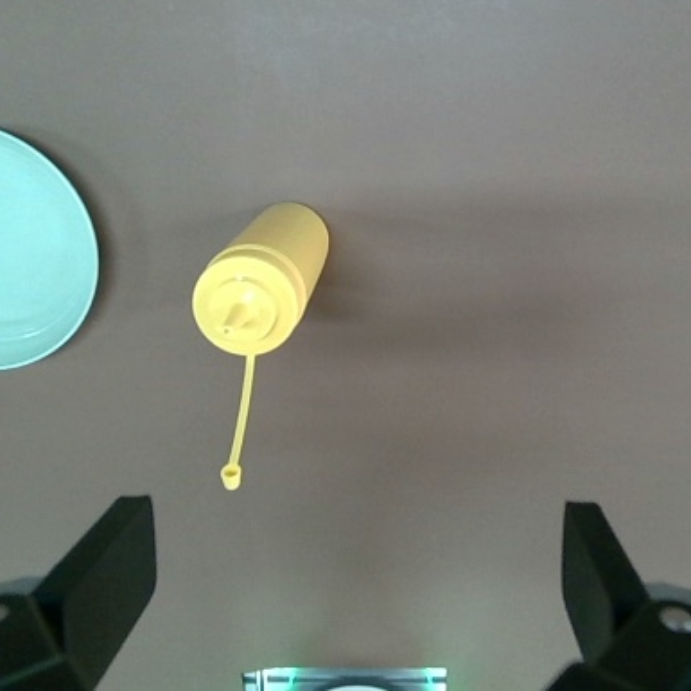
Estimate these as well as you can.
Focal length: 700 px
Operator check: the yellow squeeze bottle left or right of TCP?
left

How far is the yellow squeeze bottle from me, looking through this camera, in millimetres? Roughly is fine. Digits only.
393

For the tool to point directly at the yellow squeeze bottle, does it move up or down in the camera picture?
up

